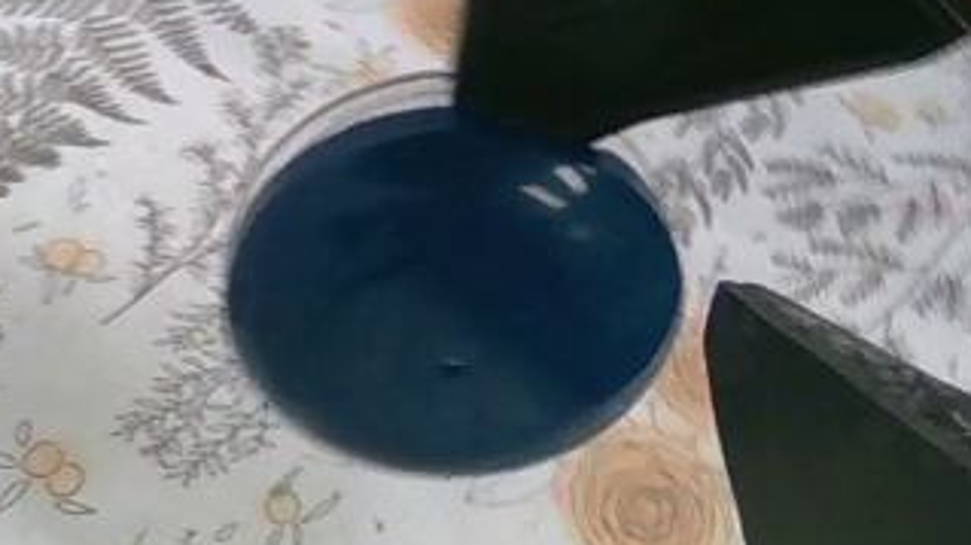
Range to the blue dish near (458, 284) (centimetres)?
19.7 cm
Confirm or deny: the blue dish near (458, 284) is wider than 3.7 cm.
Yes
